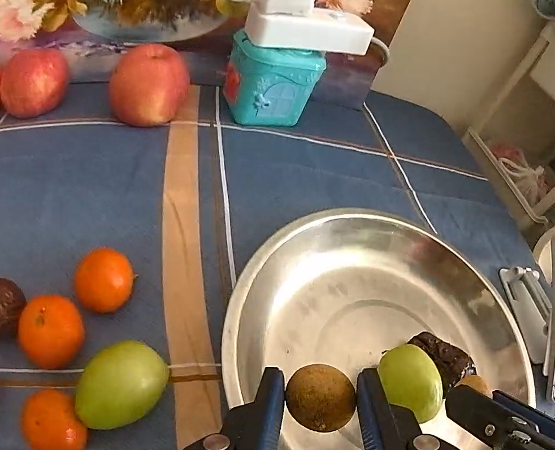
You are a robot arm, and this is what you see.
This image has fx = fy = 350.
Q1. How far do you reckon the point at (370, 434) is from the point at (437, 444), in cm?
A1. 2.0

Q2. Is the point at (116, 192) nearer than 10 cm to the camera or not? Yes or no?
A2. No.

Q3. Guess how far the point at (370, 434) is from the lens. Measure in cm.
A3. 7.7

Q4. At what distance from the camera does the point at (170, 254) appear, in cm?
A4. 21.2

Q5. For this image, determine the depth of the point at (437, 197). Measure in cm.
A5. 35.2

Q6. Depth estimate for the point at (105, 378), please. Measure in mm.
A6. 130

